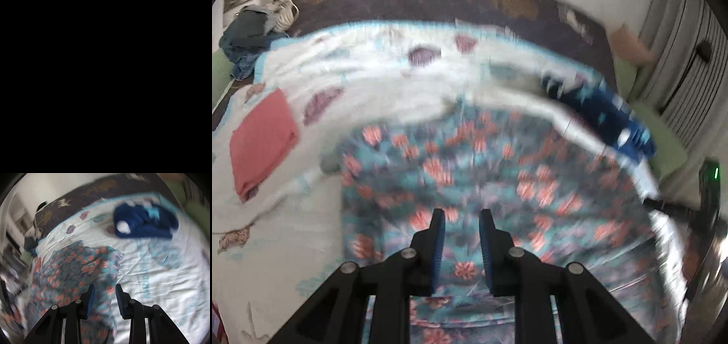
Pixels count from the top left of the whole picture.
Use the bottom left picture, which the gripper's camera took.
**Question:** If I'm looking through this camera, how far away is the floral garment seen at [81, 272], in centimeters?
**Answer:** About 19.8cm

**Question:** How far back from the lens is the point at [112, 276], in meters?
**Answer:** About 0.158m

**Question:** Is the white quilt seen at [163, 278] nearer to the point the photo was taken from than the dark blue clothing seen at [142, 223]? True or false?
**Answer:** True

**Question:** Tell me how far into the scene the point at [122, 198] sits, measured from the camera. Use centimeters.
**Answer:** About 50.6cm

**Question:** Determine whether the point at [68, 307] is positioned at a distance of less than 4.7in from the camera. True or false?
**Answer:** True

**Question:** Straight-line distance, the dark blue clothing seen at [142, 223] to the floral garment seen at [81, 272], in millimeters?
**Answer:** About 216mm

